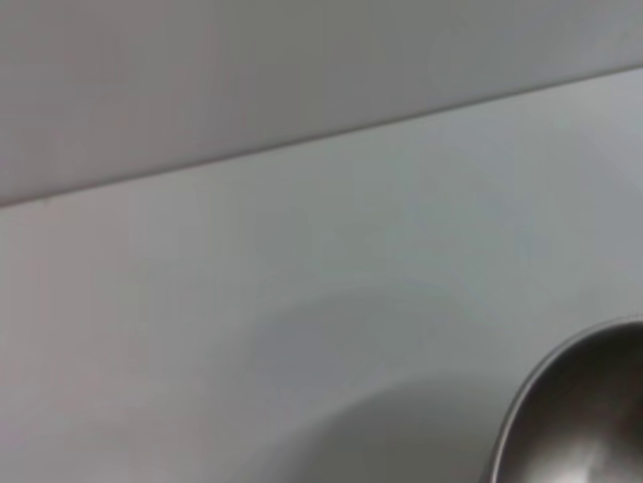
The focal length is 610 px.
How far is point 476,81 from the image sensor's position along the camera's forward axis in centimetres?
43.2

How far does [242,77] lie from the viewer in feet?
1.096

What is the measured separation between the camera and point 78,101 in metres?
0.300

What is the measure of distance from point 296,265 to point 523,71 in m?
0.239

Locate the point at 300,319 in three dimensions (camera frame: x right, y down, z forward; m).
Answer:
(-0.007, 0.040, 0.324)

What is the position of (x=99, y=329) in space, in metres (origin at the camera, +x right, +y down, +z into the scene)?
(-0.106, 0.042, 0.304)

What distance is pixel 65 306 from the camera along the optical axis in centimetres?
31.0

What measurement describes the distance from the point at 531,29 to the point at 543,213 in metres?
0.125

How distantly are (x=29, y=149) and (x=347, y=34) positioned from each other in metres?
0.179

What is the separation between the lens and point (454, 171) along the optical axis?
41.6 cm

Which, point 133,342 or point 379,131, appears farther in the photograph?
point 379,131

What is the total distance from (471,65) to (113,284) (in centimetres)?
27.3

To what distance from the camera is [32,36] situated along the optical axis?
270 mm

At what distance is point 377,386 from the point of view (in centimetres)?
31.1

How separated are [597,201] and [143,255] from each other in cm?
30.4

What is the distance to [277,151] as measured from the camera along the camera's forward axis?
0.392m

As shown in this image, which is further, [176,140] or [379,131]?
[379,131]

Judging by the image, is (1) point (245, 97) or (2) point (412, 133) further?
(2) point (412, 133)

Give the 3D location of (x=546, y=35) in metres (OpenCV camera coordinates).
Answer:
(0.160, -0.144, 0.428)

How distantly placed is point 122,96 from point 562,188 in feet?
0.965

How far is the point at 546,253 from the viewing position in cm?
38.8
